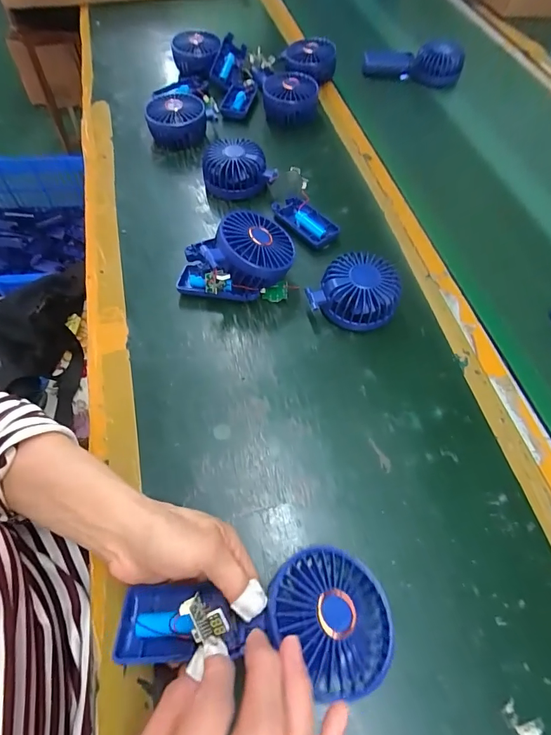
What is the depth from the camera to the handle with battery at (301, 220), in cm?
50.0
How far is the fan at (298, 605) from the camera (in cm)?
25.5
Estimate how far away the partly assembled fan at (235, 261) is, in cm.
42.9
